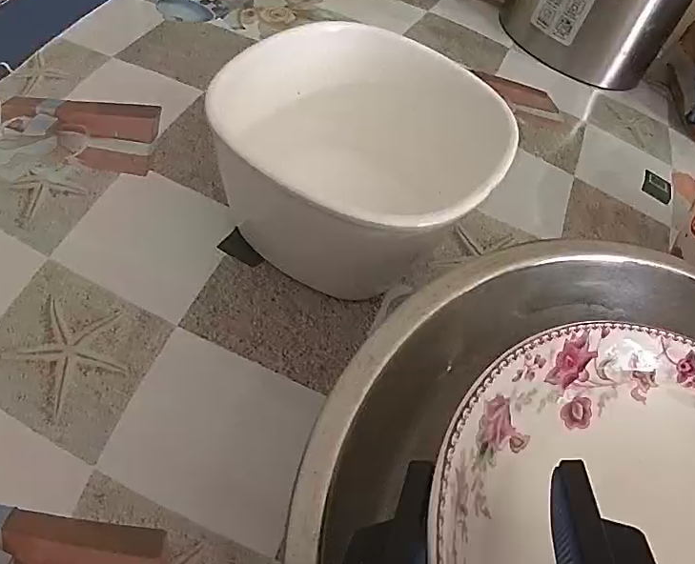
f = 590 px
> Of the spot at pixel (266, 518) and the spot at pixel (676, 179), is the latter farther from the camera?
Yes.
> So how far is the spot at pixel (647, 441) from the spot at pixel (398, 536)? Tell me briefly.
approx 11.0 cm
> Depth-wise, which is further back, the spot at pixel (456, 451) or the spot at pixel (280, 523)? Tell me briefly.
It would be the spot at pixel (280, 523).
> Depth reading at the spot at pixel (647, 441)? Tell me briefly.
It's 16.0 cm away.
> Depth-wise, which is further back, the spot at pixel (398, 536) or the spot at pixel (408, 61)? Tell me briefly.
The more distant is the spot at pixel (408, 61).
